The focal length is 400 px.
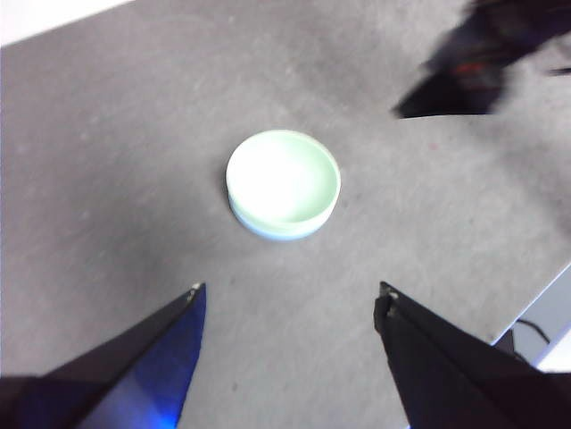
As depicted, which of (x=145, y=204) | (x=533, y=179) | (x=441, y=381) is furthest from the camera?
(x=533, y=179)

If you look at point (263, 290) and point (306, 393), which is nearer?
point (306, 393)

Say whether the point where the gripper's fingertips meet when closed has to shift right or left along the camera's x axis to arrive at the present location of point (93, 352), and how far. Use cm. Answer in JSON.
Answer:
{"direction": "left", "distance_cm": 4.3}

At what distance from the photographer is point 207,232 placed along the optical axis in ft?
1.742

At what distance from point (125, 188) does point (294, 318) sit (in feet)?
0.935

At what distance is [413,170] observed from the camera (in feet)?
2.016

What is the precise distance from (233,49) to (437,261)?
473 mm

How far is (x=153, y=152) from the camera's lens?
22.77 inches

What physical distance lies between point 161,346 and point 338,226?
1.543 ft

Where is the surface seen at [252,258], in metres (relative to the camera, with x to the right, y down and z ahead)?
(-0.051, 0.056, 0.521)

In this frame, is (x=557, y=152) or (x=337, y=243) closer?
(x=337, y=243)

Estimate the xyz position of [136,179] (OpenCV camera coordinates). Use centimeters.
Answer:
(-21.2, -4.9, 55.6)

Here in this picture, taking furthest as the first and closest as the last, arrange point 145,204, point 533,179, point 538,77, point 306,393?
1. point 538,77
2. point 533,179
3. point 145,204
4. point 306,393

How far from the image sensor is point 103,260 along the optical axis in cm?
50.0

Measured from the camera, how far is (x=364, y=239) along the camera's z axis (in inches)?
21.73

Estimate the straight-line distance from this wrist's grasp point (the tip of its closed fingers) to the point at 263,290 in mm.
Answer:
379

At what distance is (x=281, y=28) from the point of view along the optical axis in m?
0.725

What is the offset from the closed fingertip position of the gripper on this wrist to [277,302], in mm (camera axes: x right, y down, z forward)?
(-19, 81, 366)

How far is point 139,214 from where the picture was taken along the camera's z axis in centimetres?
53.3

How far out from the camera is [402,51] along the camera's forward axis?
731 mm

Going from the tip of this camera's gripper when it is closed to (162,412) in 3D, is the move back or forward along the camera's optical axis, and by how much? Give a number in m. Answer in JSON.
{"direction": "back", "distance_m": 0.035}

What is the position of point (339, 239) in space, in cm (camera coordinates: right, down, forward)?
(6.4, 3.4, 54.8)

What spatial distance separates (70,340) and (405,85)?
0.618 metres

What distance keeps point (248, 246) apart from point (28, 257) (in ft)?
0.865

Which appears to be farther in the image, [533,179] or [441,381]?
[533,179]

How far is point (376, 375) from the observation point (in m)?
0.473

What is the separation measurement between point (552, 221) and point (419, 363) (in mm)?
612
